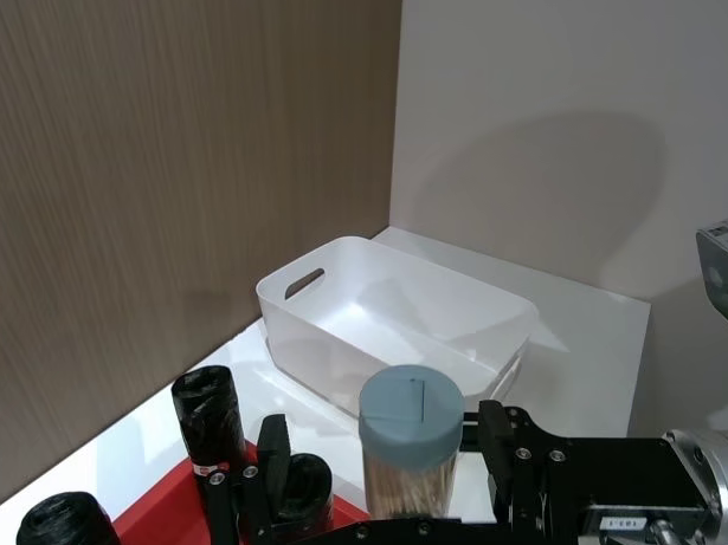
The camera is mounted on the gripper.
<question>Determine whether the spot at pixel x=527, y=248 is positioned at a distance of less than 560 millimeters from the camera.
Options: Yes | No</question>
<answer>No</answer>
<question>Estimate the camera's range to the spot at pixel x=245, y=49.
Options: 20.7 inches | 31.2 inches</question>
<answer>20.7 inches</answer>
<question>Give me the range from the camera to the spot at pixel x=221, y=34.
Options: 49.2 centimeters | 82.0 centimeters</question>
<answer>49.2 centimeters</answer>
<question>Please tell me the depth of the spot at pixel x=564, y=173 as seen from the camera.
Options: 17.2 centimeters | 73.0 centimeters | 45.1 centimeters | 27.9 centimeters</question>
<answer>73.0 centimeters</answer>
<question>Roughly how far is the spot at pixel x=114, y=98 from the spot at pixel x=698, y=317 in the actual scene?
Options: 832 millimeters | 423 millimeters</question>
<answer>832 millimeters</answer>
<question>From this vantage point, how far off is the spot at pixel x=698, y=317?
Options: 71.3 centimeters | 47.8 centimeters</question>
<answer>71.3 centimeters</answer>
